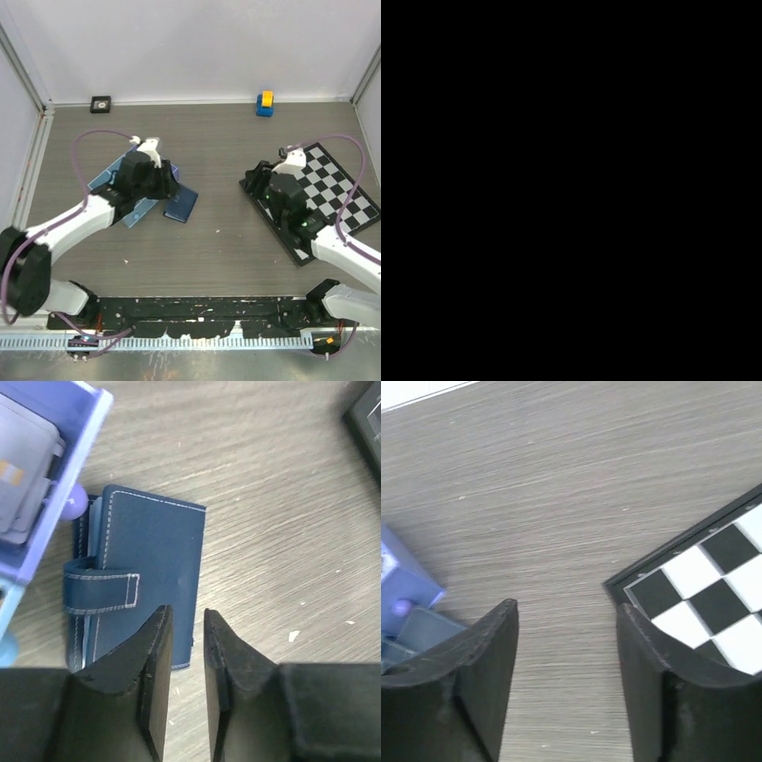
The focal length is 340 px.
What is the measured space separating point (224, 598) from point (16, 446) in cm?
15.6

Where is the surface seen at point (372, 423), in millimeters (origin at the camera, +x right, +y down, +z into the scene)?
(138, -112, 257)

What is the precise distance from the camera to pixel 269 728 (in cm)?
3.7

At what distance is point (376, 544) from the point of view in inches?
12.02

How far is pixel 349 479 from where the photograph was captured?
0.923 ft

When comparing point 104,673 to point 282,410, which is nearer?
point 104,673

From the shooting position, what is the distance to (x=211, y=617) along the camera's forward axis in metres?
0.130

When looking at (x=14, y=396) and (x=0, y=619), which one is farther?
(x=14, y=396)

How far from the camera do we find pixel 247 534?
246 millimetres

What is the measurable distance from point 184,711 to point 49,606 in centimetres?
11.9

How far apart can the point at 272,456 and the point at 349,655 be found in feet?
0.626

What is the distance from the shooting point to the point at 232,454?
0.764 ft

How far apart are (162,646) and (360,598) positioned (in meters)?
0.261

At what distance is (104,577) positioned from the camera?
163 millimetres

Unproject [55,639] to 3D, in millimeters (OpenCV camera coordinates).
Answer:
(-78, 40, 199)

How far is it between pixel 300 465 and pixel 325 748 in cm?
25.8

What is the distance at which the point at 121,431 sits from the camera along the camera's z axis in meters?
0.200

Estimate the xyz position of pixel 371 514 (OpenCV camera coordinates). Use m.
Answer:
(0.158, -0.049, 0.298)

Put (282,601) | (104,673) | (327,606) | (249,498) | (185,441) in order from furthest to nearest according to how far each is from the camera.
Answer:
(327,606) > (282,601) > (249,498) > (185,441) > (104,673)

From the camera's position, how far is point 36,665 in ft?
0.643

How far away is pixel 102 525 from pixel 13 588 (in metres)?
0.057

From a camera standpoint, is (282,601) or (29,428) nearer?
(29,428)

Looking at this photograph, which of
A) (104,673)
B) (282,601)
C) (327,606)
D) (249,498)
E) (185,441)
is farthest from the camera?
(327,606)
